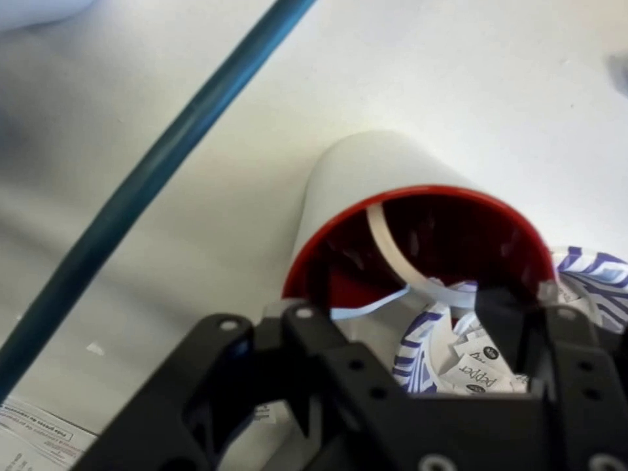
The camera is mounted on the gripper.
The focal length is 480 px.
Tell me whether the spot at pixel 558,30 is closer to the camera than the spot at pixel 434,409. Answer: Nope.
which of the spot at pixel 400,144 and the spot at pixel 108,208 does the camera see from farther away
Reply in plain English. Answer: It would be the spot at pixel 400,144.
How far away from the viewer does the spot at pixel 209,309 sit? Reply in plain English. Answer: Roughly 28.1 centimeters.
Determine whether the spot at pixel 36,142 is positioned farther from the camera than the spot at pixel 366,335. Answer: Nope.
